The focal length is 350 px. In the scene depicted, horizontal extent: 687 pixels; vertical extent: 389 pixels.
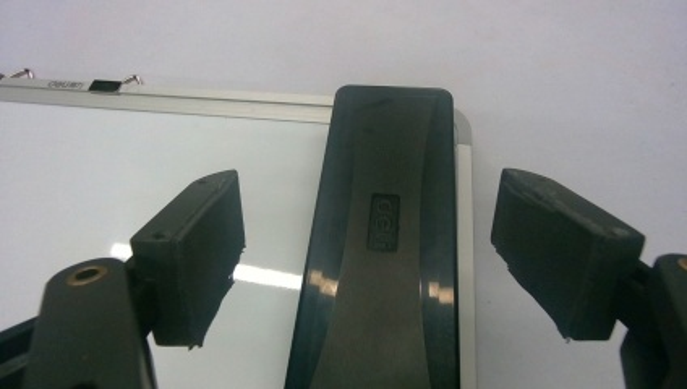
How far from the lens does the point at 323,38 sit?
0.225 m

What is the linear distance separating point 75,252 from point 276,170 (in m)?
0.097

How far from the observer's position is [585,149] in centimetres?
17.2

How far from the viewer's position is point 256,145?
0.179 metres

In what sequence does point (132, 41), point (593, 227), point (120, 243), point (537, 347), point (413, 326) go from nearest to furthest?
point (593, 227), point (413, 326), point (537, 347), point (120, 243), point (132, 41)

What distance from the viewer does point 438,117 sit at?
0.144 m

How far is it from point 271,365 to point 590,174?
0.166 meters

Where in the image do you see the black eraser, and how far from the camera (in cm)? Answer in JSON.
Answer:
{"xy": [381, 243], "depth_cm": 11.9}

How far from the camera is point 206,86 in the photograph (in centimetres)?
21.0

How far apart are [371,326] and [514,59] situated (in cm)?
18.0

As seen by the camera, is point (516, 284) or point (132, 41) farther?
point (132, 41)

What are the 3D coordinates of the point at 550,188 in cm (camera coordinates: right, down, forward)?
(5.0, -0.1, 8.5)

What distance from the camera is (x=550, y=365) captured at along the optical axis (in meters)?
0.128

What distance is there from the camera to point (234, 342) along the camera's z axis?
0.137 m

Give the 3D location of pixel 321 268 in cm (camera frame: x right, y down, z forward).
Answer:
(-0.7, 2.5, 11.7)

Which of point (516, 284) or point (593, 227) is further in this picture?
point (516, 284)

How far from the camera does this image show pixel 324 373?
4.01 inches

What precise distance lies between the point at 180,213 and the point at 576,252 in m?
0.084
